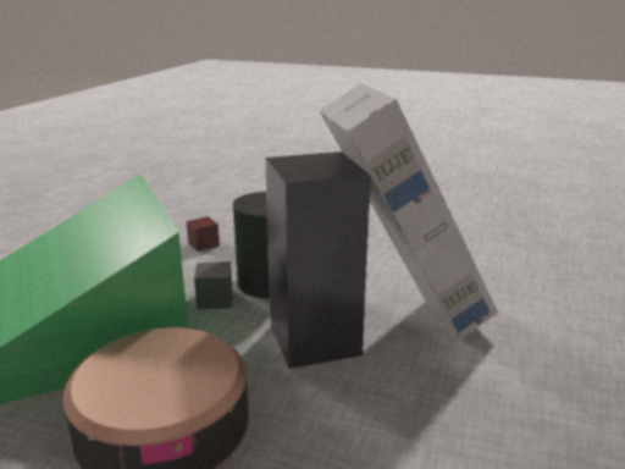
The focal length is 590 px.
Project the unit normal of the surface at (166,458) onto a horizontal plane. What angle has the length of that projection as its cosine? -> approx. 0 deg
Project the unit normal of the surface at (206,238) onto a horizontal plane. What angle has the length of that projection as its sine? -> approx. 90 deg
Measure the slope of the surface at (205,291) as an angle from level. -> approx. 90 deg
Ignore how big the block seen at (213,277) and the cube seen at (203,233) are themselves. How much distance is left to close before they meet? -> approx. 0.068 meters
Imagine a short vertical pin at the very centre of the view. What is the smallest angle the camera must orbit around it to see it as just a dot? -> approx. 66 deg
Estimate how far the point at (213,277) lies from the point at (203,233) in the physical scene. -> approx. 0.096 meters
